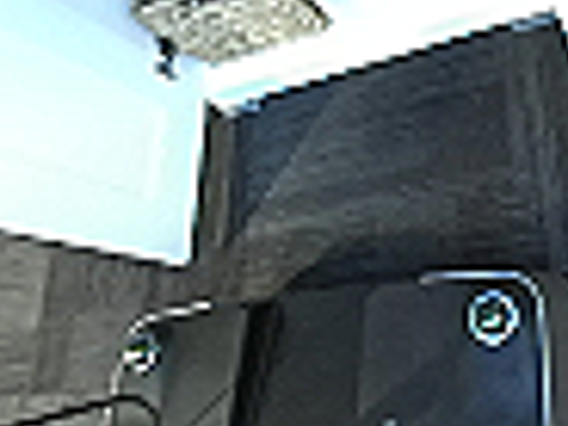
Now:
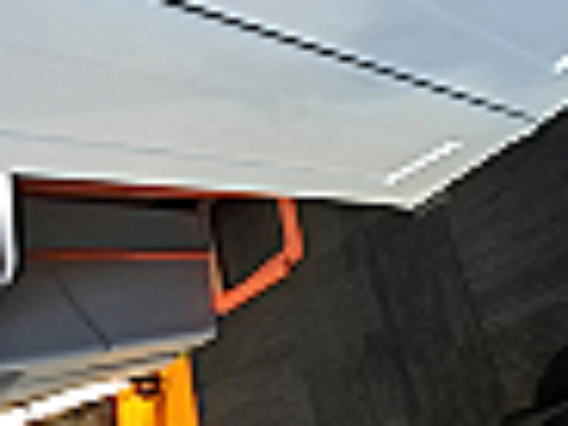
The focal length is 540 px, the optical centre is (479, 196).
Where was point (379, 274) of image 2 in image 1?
hidden
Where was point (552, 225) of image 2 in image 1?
[339, 156]
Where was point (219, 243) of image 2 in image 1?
hidden
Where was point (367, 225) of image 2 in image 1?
hidden
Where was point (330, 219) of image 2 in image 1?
hidden
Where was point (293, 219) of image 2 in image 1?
hidden
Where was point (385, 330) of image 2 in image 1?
hidden
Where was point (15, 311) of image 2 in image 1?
out of view
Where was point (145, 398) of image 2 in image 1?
out of view
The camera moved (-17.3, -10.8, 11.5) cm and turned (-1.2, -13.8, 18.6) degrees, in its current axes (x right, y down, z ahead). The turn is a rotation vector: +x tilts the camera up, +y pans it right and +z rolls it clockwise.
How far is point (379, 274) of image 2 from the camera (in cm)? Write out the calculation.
Same point in image 1: hidden, so can't triangulate
Depth ≈ 130.2 cm
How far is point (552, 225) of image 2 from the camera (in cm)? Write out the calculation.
Same point in image 1: (339, 156)
Lens distortion: small
Without the rotation = (339, 156) rotated by (1.2, 13.8, -18.6) degrees = (463, 171)
Shift in x = 463 - 552 = -89 px
Pixels from centre = 463 - 479 = -16 px
Depth = (focal length × move right - pixels from centre × move ahead) / shift = (540 × (-17.3) - (-16) × 11.5) / (-89) = (-9342 - (-184)) / (-89) = -9158 / (-89) = 102.9 cm
